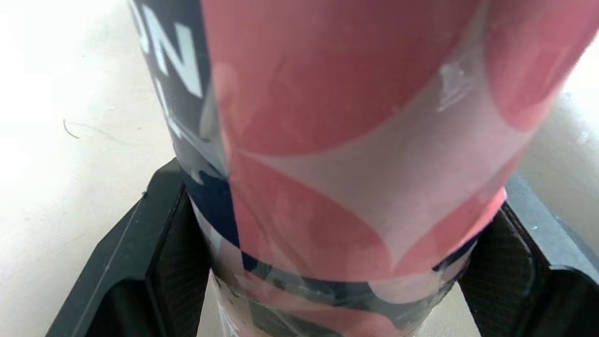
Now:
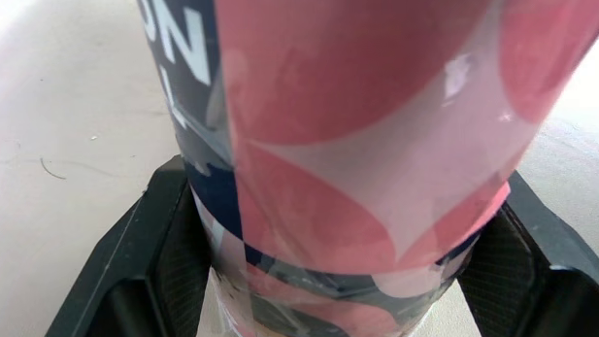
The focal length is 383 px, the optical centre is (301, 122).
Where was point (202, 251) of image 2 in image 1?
on the gripper
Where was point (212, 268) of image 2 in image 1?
on the gripper
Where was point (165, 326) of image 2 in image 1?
on the gripper
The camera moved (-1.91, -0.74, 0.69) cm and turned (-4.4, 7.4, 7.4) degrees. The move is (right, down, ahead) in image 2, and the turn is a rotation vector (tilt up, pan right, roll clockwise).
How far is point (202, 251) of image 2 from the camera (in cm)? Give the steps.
Same point in image 1: it moves with the camera, so can't triangulate
Estimated depth ≈ 7.3 cm
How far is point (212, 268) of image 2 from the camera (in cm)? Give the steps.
Same point in image 1: it moves with the camera, so can't triangulate
Estimated depth ≈ 7.8 cm
